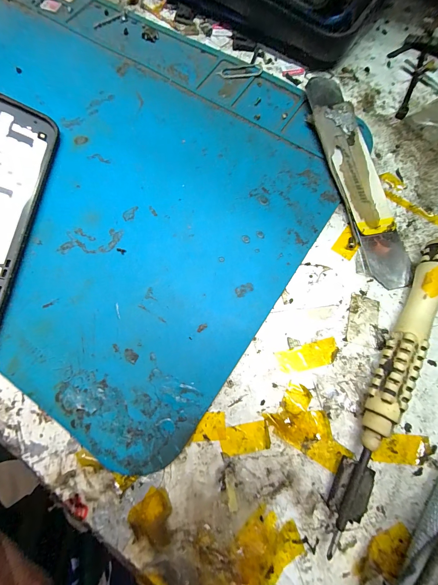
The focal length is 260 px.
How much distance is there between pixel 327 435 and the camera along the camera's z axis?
0.10m

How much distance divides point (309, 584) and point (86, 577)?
0.29 meters

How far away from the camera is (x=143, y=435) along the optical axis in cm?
9.8

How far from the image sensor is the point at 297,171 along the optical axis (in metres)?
0.13

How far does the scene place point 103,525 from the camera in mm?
92

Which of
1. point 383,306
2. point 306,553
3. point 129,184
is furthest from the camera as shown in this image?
point 129,184

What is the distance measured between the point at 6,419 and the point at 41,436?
1.6 cm

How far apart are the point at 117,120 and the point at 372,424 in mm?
187

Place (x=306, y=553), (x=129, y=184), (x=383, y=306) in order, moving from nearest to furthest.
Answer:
(x=306, y=553) → (x=383, y=306) → (x=129, y=184)

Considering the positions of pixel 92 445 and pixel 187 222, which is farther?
pixel 187 222

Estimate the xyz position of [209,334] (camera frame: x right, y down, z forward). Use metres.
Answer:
(-0.004, 0.018, 0.109)

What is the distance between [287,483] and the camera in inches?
3.74

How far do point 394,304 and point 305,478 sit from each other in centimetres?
7.9

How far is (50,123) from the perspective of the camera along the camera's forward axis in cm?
13.4

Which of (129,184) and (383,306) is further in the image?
(129,184)

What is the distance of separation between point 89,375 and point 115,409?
0.02 metres

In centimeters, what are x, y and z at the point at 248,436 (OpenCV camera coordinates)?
(1.1, 5.5, 10.0)

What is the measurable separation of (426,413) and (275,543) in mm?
74

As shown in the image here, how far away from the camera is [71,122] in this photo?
143mm

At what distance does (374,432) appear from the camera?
0.09 metres

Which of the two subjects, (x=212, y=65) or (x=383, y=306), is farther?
(x=212, y=65)

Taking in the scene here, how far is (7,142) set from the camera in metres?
0.12

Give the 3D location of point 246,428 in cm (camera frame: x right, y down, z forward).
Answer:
(1.1, 5.2, 10.0)
